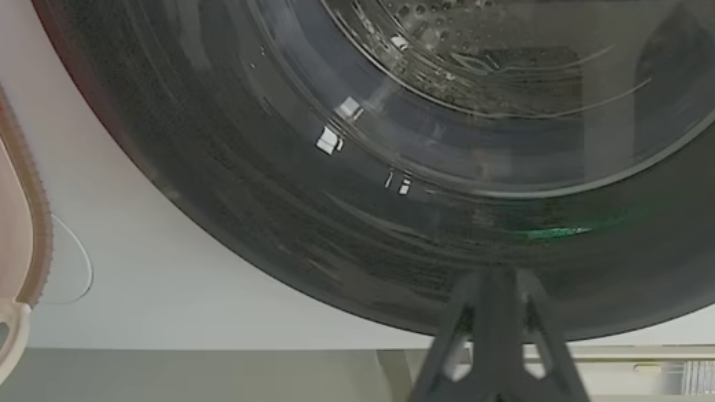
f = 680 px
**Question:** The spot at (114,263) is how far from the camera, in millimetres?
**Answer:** Approx. 533 millimetres.

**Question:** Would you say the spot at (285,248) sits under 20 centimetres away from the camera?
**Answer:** No.

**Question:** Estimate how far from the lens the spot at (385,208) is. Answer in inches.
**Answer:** Approx. 16.4 inches.

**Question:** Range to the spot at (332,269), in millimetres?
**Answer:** Approx. 432 millimetres.

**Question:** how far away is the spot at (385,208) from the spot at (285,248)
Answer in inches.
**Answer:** Approx. 2.6 inches.

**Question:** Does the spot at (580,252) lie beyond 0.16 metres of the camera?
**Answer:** Yes.

